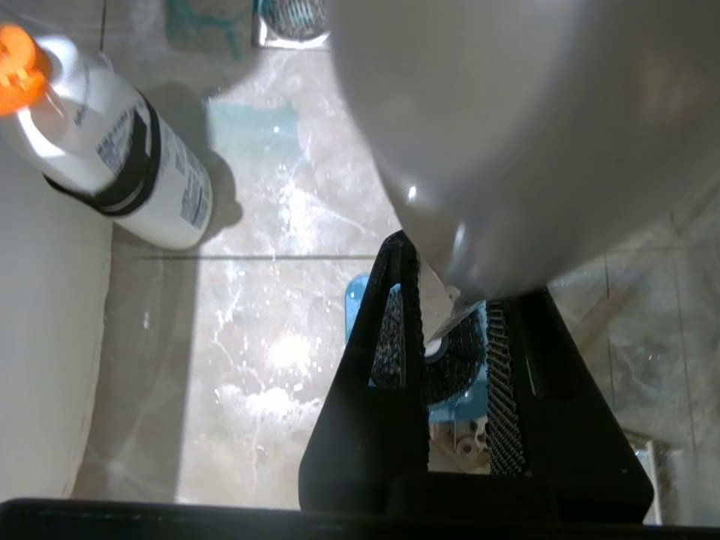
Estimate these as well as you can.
| the spot at pixel (x=316, y=214) z distance from camera | 51.7 cm. |
| the spot at pixel (x=127, y=202) z distance from camera | 36.1 cm. |
| the spot at pixel (x=107, y=85) z distance from camera | 30.8 cm. |
| the spot at pixel (x=599, y=328) z distance from camera | 48.5 cm. |
| the spot at pixel (x=253, y=400) z distance from camera | 48.6 cm. |
| the spot at pixel (x=276, y=146) z distance from camera | 52.8 cm. |
